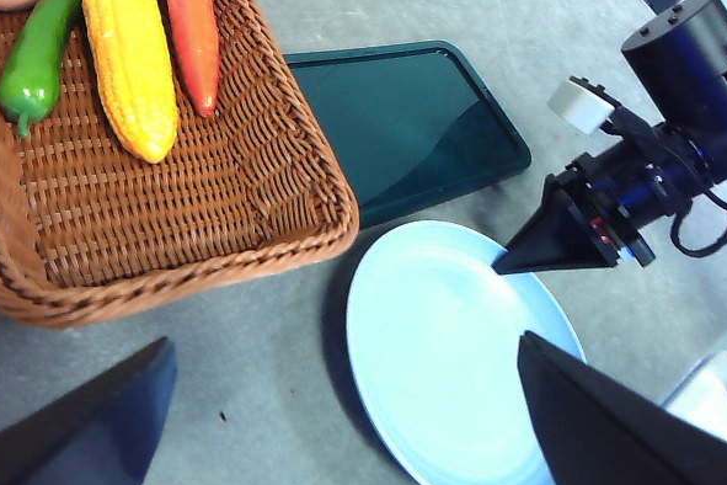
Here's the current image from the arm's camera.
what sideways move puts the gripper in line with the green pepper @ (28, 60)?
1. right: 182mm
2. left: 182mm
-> 2.
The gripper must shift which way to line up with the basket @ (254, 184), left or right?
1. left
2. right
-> 1.
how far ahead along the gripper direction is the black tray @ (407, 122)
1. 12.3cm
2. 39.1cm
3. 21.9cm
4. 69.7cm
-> 2.
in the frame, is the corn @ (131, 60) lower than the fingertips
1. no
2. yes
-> 1.
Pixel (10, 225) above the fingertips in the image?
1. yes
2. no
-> 1.
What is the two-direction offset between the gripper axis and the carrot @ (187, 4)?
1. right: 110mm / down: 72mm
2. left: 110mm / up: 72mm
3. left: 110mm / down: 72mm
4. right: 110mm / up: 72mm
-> 2.
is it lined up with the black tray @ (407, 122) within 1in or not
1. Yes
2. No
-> 2.
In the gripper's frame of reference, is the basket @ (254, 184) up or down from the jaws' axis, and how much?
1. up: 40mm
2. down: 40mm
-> 2.
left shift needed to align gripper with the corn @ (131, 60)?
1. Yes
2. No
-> 1.
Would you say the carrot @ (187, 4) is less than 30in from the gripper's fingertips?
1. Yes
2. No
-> 1.
